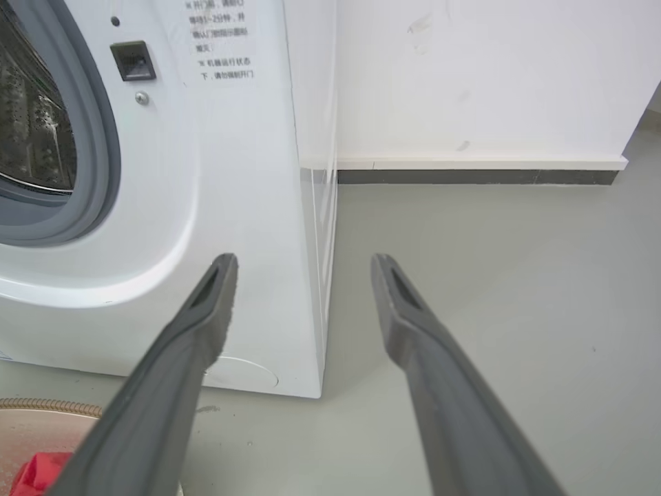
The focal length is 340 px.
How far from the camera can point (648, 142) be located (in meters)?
0.993

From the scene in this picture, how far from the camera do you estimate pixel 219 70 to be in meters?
0.180

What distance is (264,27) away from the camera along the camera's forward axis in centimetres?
16.5

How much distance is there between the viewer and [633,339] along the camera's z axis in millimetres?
577

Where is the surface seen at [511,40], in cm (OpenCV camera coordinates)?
(34.7, -40.0, 66.6)

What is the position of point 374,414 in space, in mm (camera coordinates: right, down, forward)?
(63, 244, 505)

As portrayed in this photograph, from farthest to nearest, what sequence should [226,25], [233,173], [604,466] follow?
[604,466] > [233,173] > [226,25]

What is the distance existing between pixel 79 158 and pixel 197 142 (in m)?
0.112

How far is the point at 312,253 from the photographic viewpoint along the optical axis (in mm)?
303

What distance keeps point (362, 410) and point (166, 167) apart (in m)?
0.436

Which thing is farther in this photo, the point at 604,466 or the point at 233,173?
the point at 604,466

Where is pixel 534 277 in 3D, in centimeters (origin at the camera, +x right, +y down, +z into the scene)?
(38.6, 5.6, 67.4)

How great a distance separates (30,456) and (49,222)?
1.165 ft

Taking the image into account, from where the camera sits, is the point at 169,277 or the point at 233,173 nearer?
the point at 233,173

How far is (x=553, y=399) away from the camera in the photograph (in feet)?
1.685

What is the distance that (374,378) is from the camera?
1.787 feet

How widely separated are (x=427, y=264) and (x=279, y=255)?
0.492 meters

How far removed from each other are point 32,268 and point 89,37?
0.991 feet

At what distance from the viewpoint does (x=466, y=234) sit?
76.8cm

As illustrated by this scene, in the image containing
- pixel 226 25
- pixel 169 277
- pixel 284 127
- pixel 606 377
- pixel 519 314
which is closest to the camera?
pixel 226 25

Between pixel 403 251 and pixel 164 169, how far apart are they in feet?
1.871

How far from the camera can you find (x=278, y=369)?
43.8 centimetres

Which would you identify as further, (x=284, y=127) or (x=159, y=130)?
(x=159, y=130)
